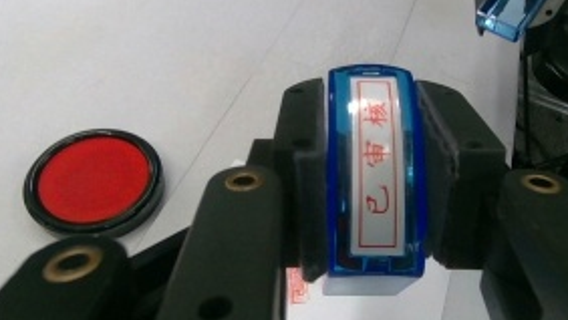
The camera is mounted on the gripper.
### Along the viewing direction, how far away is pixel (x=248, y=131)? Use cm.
29.5

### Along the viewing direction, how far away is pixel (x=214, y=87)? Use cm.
31.6

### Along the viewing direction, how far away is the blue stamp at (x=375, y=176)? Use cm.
8.8

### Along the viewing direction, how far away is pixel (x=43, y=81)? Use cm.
30.7

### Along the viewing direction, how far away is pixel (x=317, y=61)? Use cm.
34.1

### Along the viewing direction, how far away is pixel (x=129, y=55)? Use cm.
32.8

